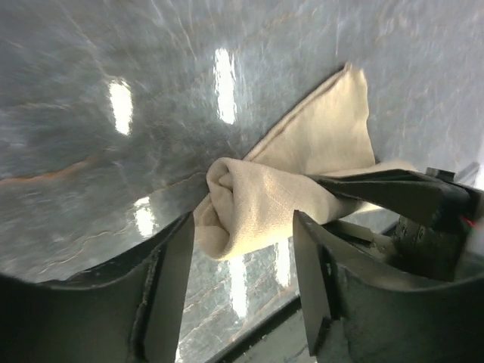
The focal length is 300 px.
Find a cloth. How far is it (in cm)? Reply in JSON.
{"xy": [321, 139], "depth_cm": 24.5}
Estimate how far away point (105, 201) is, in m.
0.147
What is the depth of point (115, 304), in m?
0.062
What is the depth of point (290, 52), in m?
0.197
